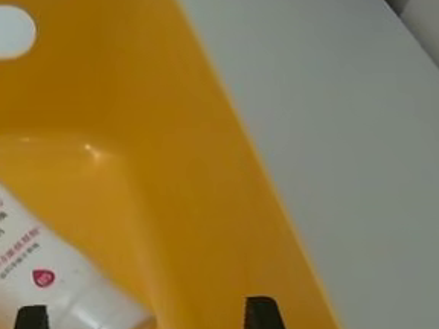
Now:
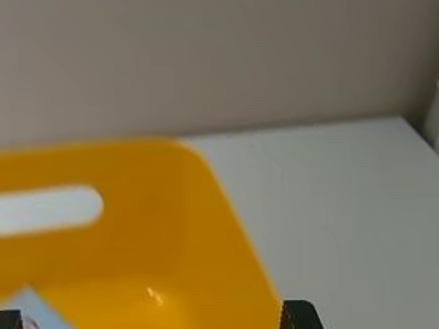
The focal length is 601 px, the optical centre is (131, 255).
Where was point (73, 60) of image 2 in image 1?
out of view
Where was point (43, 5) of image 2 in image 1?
out of view
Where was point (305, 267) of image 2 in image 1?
[261, 131]
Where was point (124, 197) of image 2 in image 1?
[62, 24]
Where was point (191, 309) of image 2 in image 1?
[134, 169]
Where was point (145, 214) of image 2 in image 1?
[87, 49]
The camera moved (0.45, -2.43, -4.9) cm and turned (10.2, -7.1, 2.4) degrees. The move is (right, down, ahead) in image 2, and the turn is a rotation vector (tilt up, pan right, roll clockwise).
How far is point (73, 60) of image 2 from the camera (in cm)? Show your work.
Same point in image 1: out of view, so can't triangulate
Estimated depth: about 47.8 cm
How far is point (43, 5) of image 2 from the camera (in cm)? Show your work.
Same point in image 1: out of view, so can't triangulate
Estimated depth: about 44.0 cm
